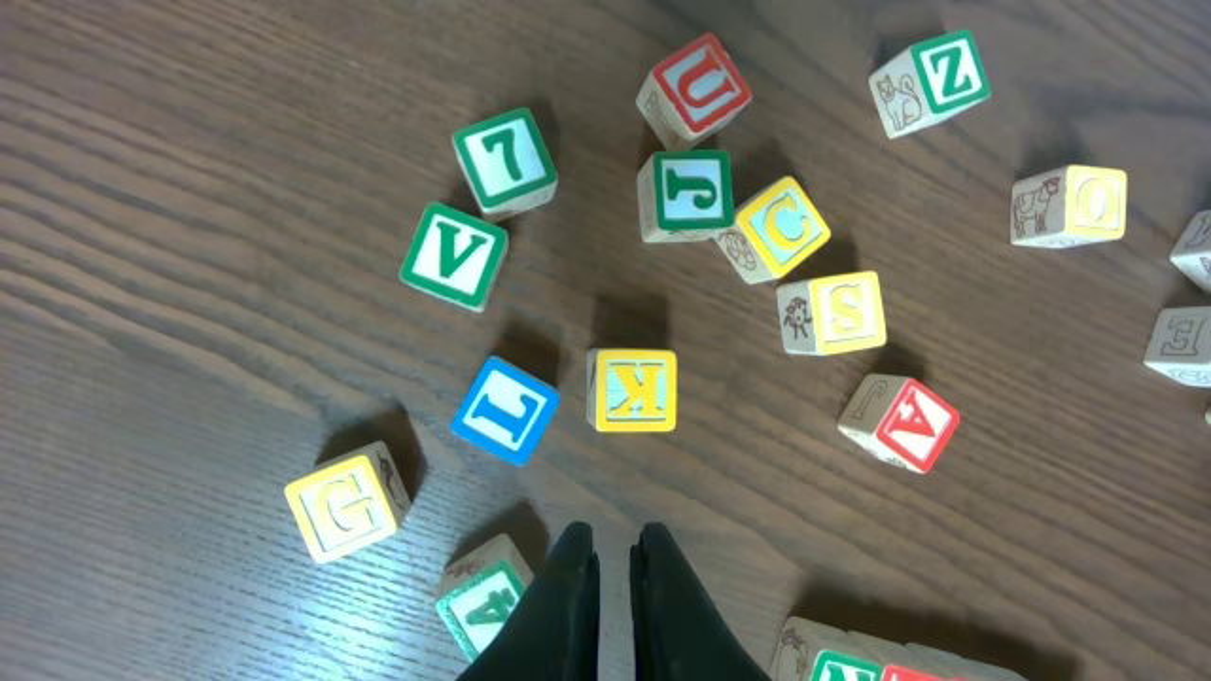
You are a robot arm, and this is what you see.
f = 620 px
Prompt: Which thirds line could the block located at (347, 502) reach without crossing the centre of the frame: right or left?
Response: left

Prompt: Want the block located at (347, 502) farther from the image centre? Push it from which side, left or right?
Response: right

